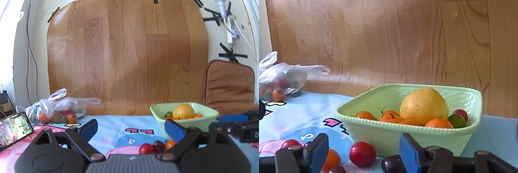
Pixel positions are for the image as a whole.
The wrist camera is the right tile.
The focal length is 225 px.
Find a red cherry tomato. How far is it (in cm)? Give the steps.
Pixel: (363, 154)
Edges: (349, 149), (375, 160)
Apparent span = sqrt((375 - 349)**2 + (160 - 149)**2) = 28 px
Physical span ~ 3.0 cm
Depth = focal length * physical span / apparent span = 225 * 3.0 / 28 = 24.1 cm
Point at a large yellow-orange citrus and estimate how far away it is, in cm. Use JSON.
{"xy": [424, 105], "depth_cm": 26.2}
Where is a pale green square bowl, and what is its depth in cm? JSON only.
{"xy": [439, 138], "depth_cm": 19.9}
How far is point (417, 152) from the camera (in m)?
0.102
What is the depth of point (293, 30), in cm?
63.4
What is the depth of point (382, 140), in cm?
23.3
